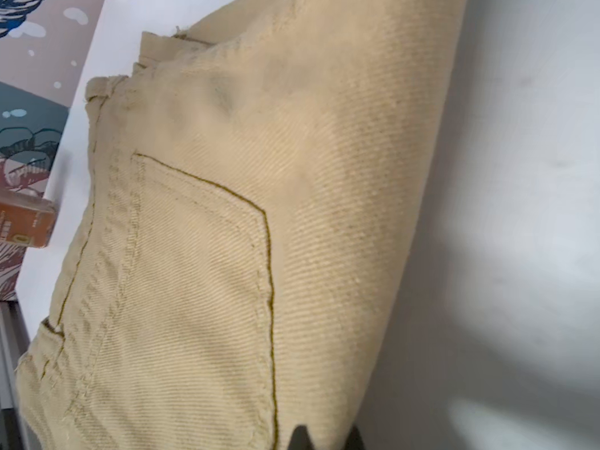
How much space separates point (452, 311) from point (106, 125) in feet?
0.980

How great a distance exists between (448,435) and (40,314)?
44.6 cm

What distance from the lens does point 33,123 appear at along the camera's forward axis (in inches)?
20.95

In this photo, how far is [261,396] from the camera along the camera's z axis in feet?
0.407

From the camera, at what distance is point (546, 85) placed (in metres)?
0.097

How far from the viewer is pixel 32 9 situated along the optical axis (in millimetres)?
499

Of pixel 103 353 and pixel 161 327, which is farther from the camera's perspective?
pixel 103 353

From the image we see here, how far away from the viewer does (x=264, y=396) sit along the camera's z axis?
12.3cm

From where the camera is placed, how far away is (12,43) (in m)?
0.497

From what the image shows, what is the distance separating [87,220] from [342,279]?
269 mm

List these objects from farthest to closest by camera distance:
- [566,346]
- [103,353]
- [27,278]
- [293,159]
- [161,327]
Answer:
[27,278] → [103,353] → [161,327] → [293,159] → [566,346]

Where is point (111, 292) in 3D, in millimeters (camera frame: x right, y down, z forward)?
(-106, 35, 223)

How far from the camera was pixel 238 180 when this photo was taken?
14.1 cm

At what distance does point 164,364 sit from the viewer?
0.158 metres

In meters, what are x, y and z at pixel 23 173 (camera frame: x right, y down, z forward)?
(-0.374, -0.065, 0.541)

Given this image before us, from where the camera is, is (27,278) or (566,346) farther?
(27,278)

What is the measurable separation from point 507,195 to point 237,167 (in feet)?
0.291

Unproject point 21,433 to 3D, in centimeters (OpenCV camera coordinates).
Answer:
(-23.5, 16.5, 33.7)

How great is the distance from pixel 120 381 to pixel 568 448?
0.180m

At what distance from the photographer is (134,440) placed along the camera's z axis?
0.164 m

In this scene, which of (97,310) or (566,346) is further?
(97,310)

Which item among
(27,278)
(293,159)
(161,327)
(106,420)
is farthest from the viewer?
(27,278)

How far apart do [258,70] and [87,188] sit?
0.315 metres
